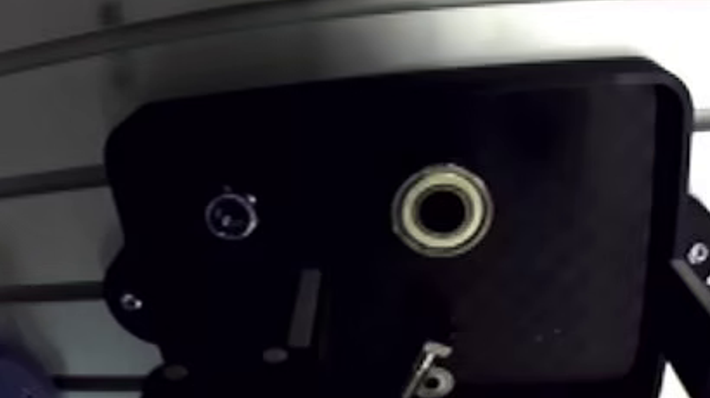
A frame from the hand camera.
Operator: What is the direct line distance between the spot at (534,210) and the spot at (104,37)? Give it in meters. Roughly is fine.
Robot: Around 0.17m, point to point.
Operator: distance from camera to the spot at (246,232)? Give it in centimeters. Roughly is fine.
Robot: Its depth is about 23cm.
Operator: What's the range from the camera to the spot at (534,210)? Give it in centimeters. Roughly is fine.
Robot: The spot at (534,210) sits about 23cm away.
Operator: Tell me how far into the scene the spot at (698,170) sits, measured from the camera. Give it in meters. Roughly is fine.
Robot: It's about 0.23m away.
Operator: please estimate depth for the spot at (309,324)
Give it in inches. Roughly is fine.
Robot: Approximately 6in.
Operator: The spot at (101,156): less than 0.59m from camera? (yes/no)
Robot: Yes
